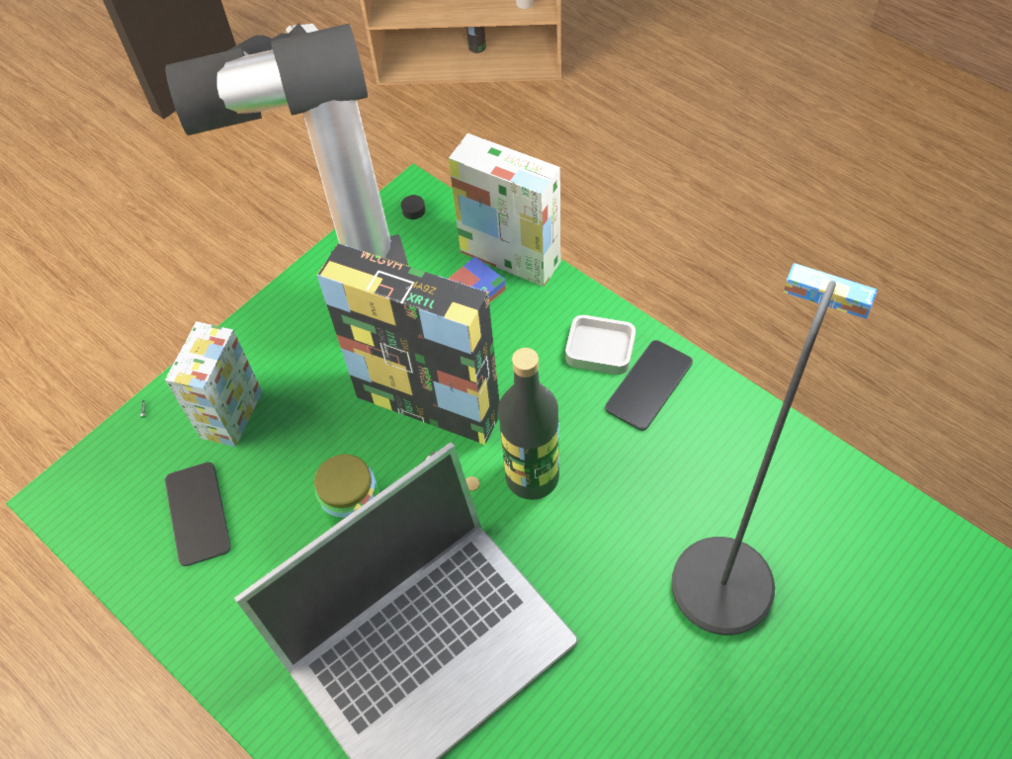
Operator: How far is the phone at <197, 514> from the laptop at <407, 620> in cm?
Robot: 34cm
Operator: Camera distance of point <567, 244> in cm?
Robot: 275cm
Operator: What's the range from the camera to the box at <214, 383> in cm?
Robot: 142cm
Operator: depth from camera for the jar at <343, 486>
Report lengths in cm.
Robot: 138cm
